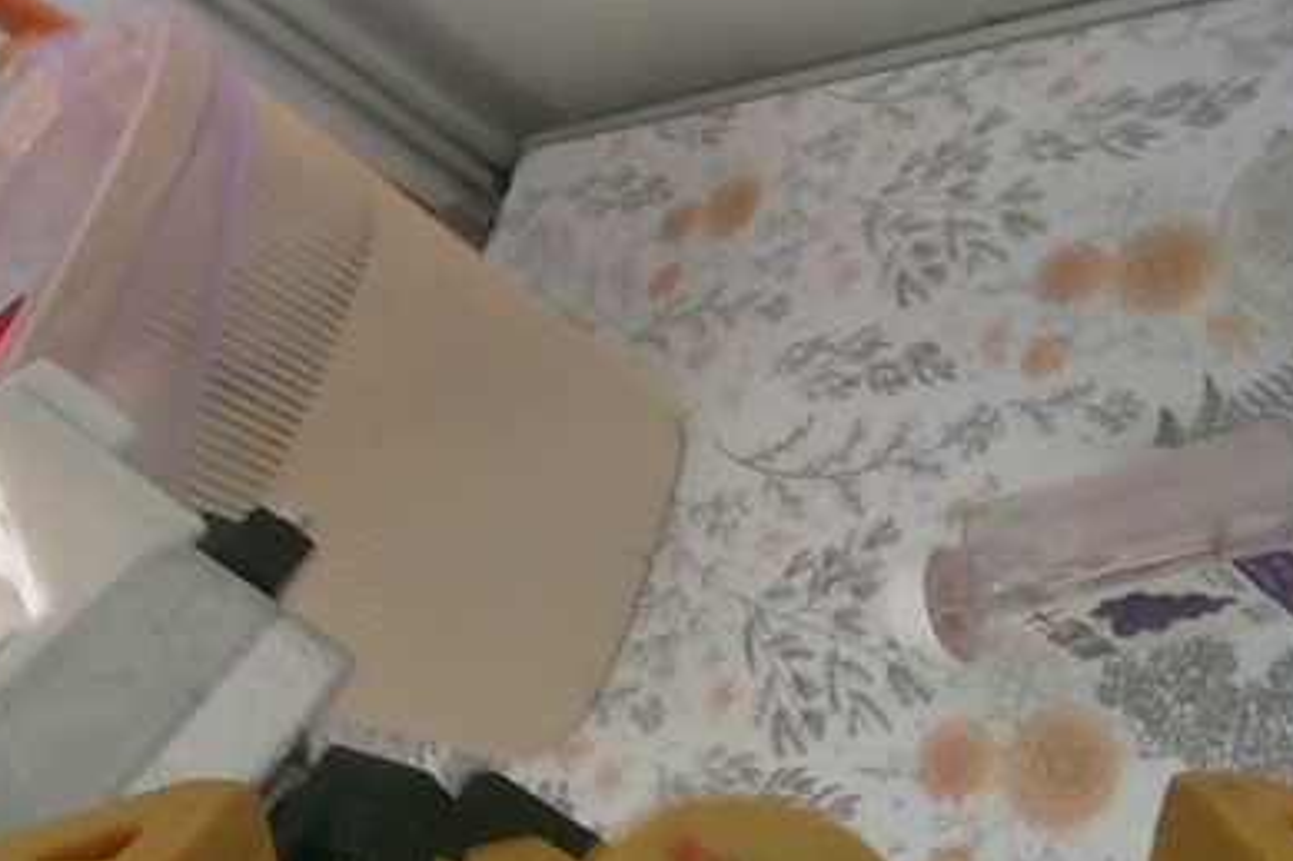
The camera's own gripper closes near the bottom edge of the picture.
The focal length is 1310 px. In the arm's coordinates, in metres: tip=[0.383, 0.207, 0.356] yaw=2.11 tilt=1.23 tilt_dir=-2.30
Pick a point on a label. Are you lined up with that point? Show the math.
Label: at (1268, 586)
Spot straight below the gripper: below the picture
Error right in the picture ≈ -0.035 m
Error up in the picture ≈ 0.155 m
Picture right, in the arm's axes = (cos(yaw), sin(yaw)) = (cos(2.11), sin(2.11)) = (-0.513, 0.858)
Picture up, in the arm's axes = (-sin(yaw), cos(yaw)) = (-0.858, -0.513)
Move = error right × picture right + error up × picture up = -0.035 × (-0.513, 0.858) + 0.155 × (-0.858, -0.513) = (-0.115, -0.110) m
Goal = tip + move = (0.383, 0.207) + (-0.115, -0.110) = (0.268, 0.097) m
Distance to move = √((-0.115)² + (-0.110)²) = 0.159 m
Lined up (within 0.02 m)? 0.159 ≥ 0.02, so no
